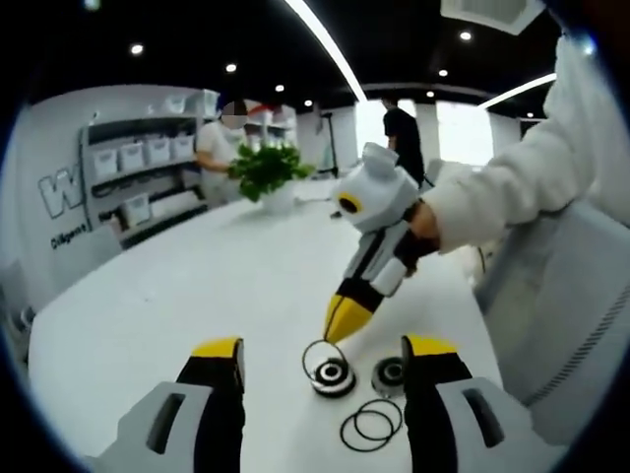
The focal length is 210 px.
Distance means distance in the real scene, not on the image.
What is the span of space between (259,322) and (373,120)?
547.1cm

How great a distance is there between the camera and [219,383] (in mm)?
63

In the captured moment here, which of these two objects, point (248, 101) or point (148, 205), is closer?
point (148, 205)

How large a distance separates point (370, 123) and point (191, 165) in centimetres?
421.8

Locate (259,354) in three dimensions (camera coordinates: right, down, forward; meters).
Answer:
(-0.071, 0.133, 0.217)

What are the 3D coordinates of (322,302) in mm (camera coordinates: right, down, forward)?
(4, 89, 304)

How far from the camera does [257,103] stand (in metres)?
3.512

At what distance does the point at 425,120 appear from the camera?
160.08 inches

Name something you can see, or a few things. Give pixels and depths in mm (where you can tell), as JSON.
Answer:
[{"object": "wheel", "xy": [334, 379], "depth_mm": 162}, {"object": "ring", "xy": [323, 355]}]

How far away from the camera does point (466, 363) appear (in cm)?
15.9

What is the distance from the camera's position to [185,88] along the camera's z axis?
6.509 ft

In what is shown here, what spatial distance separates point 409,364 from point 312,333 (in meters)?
0.180

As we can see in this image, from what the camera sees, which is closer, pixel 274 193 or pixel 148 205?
pixel 274 193

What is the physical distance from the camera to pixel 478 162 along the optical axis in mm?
3864

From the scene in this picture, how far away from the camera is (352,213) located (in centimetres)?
21.6

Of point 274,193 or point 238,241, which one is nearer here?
point 238,241

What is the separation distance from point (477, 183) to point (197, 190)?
2.924 m

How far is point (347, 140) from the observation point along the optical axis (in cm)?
488.6
